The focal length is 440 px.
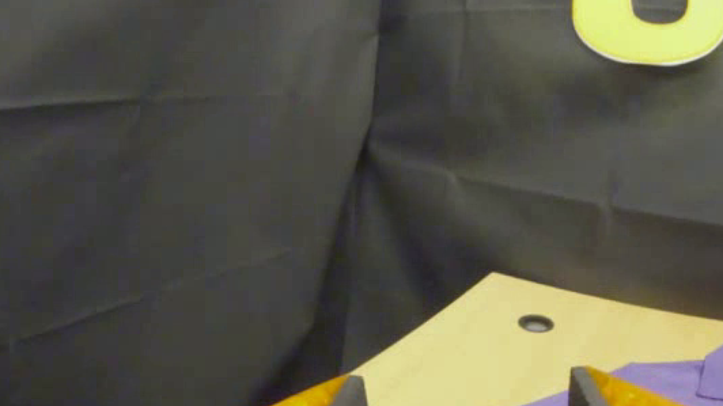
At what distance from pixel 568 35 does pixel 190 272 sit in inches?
27.07

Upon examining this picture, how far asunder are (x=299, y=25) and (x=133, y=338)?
2.080 feet

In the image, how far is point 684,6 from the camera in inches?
13.69

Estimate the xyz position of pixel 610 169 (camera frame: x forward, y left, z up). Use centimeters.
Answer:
(47.0, -30.5, 4.6)

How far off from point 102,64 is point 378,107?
463 millimetres

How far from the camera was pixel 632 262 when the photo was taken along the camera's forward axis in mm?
465

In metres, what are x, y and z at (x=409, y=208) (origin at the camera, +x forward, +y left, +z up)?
(0.697, -0.077, -0.010)

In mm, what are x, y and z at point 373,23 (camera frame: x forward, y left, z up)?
(707, -7, 356)

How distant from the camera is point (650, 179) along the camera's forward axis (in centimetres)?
42.9

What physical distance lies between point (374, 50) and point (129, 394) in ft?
2.696

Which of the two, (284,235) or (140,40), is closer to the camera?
(140,40)

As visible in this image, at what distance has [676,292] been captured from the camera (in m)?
0.432

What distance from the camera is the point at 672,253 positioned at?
0.427m

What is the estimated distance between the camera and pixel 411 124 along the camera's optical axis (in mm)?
689

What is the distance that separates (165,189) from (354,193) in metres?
0.340

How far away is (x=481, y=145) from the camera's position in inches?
23.56

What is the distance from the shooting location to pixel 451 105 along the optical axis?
62.6cm

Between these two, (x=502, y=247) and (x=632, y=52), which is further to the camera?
(x=502, y=247)

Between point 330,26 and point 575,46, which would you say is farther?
point 330,26

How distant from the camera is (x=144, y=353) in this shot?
2.097ft

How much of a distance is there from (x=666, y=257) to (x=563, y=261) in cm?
14.1
